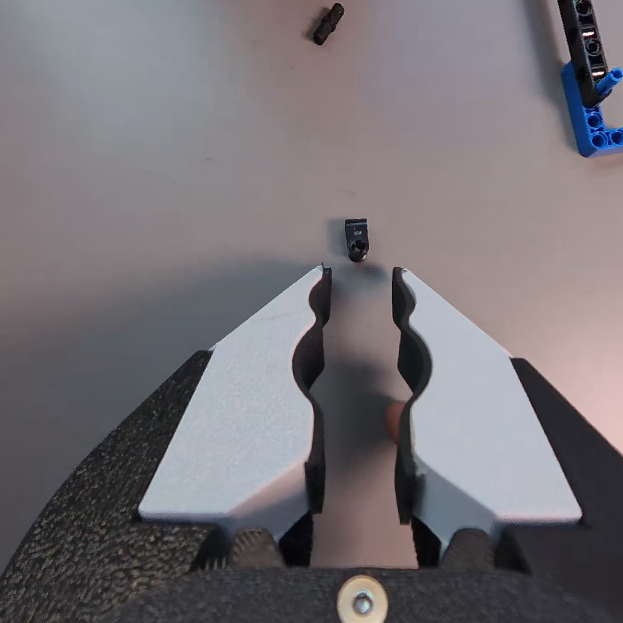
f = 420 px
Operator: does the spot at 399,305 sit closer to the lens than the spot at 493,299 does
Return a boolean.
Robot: True
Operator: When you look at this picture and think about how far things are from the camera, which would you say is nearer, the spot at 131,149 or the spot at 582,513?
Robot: The spot at 582,513
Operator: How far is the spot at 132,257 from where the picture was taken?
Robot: ~16.3 cm
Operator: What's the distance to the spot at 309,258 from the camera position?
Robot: ~15.9 cm
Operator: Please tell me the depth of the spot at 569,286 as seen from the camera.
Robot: ~15.2 cm
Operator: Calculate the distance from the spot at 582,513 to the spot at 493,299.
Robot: ~10.5 cm
